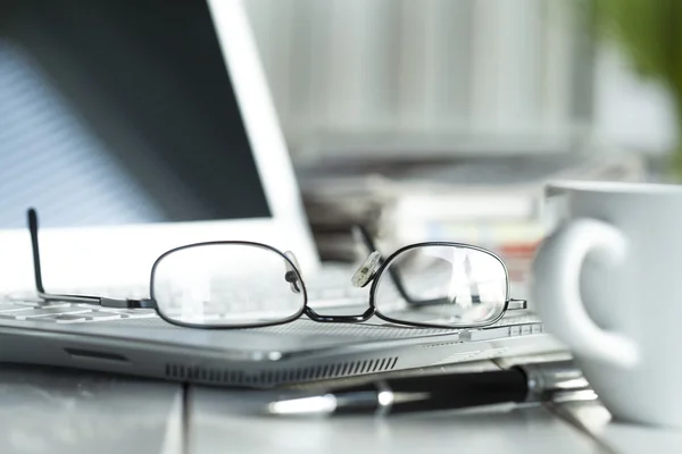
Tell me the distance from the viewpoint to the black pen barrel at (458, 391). 0.435 m.
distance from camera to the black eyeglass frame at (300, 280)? 0.466 m.
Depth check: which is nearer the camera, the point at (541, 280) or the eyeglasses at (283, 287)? The point at (541, 280).
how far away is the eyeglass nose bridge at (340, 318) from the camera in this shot 0.462 m.
